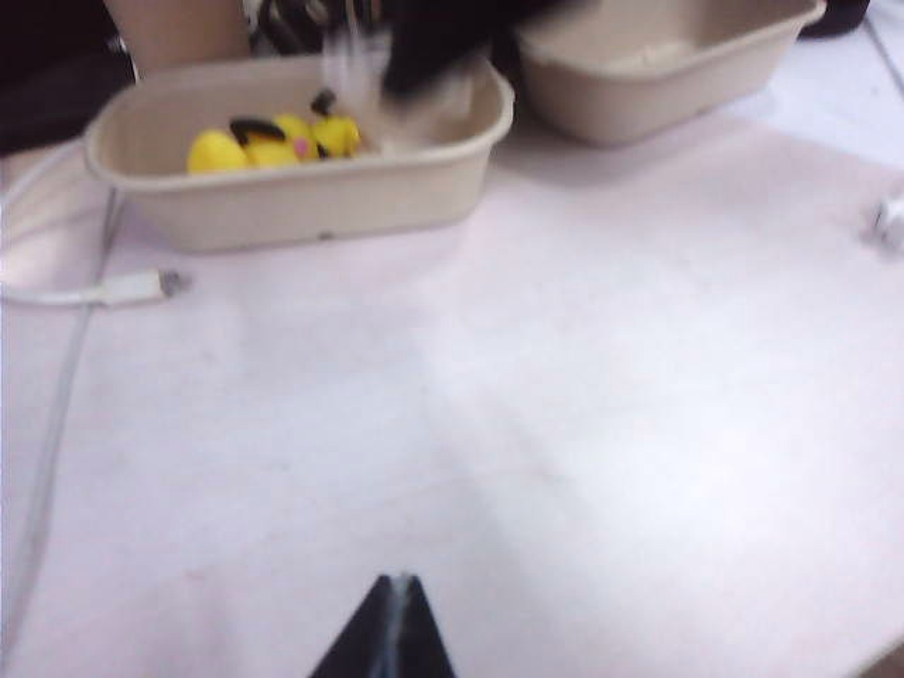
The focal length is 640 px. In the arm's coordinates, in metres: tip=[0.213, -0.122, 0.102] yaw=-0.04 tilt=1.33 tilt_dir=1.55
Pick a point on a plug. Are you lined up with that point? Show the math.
Plug: at (136, 287)
Going straight down, the gripper lands: below the image
Gap right in the image ≈ -0.134 m
Gap up in the image ≈ 0.169 m
Image right, in the arm's axes = (cos(yaw), sin(yaw)) = (cos(-0.04), sin(-0.04)) = (0.999, -0.040)
Image up, in the arm's axes = (-sin(yaw), cos(yaw)) = (0.040, 0.999)
Move = gap right * image right + gap up * image up = -0.134 * (0.999, -0.040) + 0.169 * (0.040, 0.999) = (-0.127, 0.174) m
Goal = tip + move = (0.213, -0.122) + (-0.127, 0.174) = (0.086, 0.052) m
Length of the move = sqrt((-0.127)^2 + 0.174^2) = 0.215 m
Lined up (within 0.02 m)? 0.215 >= 0.02, so no
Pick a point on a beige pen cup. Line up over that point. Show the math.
Beige pen cup: at (171, 28)
Going straight down, the gripper lands: below the image
Gap right in the image ≈ -0.140 m
Gap up in the image ≈ 0.291 m
Image right, in the arm's axes = (cos(yaw), sin(yaw)) = (cos(-0.04), sin(-0.04)) = (0.999, -0.040)
Image up, in the arm's axes = (-sin(yaw), cos(yaw)) = (0.040, 0.999)
Move = gap right * image right + gap up * image up = -0.140 * (0.999, -0.040) + 0.291 * (0.040, 0.999) = (-0.128, 0.296) m
Goal = tip + move = (0.213, -0.122) + (-0.128, 0.296) = (0.085, 0.174) m
Length of the move = sqrt((-0.128)^2 + 0.296^2) = 0.322 m
Lined up before the move (within 0.02 m)? 0.322 >= 0.02, so no
